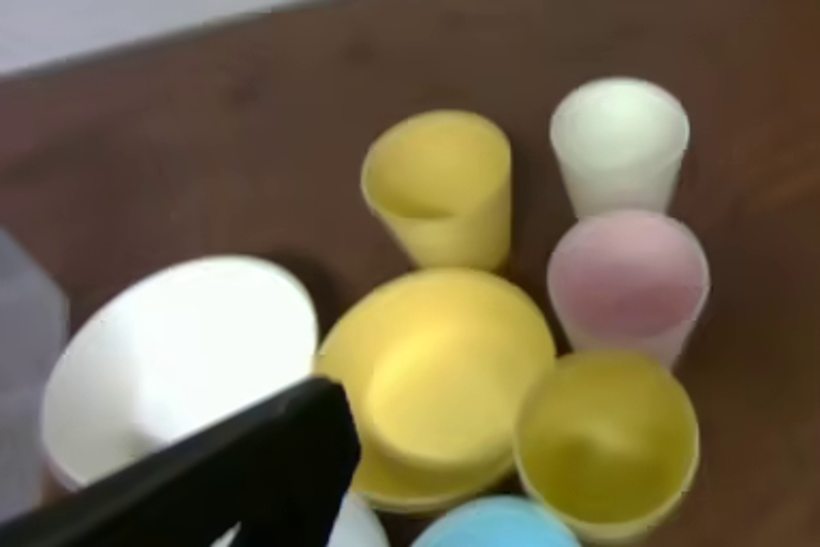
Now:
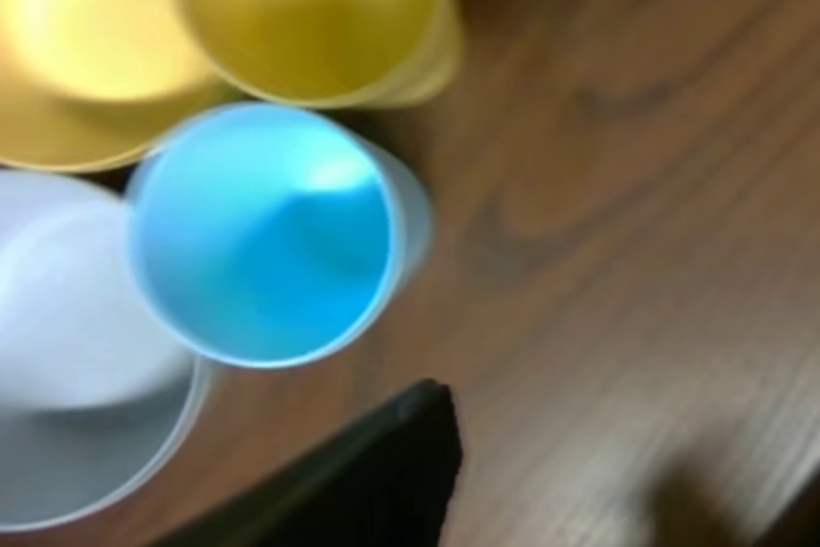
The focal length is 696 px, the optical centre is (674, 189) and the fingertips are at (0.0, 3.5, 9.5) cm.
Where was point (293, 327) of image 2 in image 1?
out of view
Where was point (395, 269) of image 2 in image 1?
out of view
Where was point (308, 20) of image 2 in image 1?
[566, 452]
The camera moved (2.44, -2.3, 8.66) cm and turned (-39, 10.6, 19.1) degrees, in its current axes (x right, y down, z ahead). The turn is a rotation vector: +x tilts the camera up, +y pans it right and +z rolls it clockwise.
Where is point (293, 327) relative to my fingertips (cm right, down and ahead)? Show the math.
In image 1: out of view, so can't triangulate
Estimated depth ~ 22.3 cm
Right of the camera = (x - centre x) * depth / focal length = (293 - 674) * 22.3 / 696 = -12.2 cm
Down from the camera = (y - centre y) * depth / focal length = (327 - 189) * 22.3 / 696 = 4.4 cm
From the fingertips = (right, down, depth) - fingertips = (-12.2, 4.4, 22.3) - (0.0, 3.5, 9.5) = (-12.2, 0.9, 12.8) cm
Between the fingers? no
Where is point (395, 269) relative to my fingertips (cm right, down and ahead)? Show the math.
In image 1: out of view, so can't triangulate
Estimated depth ~ 20.4 cm
Right of the camera = (x - centre x) * depth / focal length = (395 - 674) * 20.4 / 696 = -8.2 cm
Down from the camera = (y - centre y) * depth / focal length = (269 - 189) * 20.4 / 696 = 2.3 cm
From the fingertips = (right, down, depth) - fingertips = (-8.2, 2.3, 20.4) - (0.0, 3.5, 9.5) = (-8.2, -1.2, 10.9) cm
Between the fingers? no
